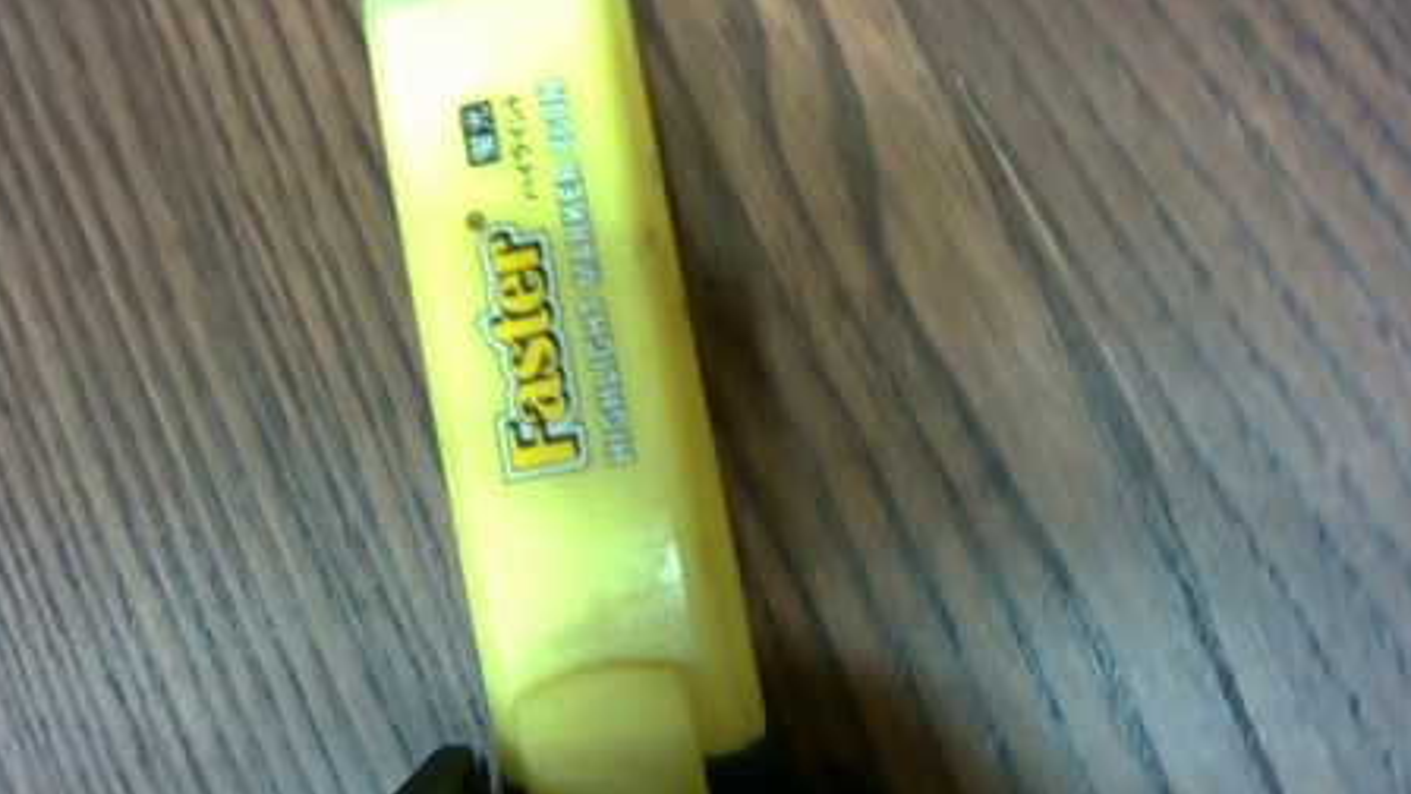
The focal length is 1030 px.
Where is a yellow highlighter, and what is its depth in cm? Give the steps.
Pixel: (521, 146)
Opposite edges: (444, 470), (707, 421)
Span in the image = √((707 − 444)² + (470 − 421)²) = 268 px
Physical span ≈ 2.3 cm
Depth = focal length × physical span / span in the image = 1030 × 2.3 / 268 = 8.8 cm
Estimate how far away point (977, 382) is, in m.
0.099
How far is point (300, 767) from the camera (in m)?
0.107
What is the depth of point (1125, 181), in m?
0.098
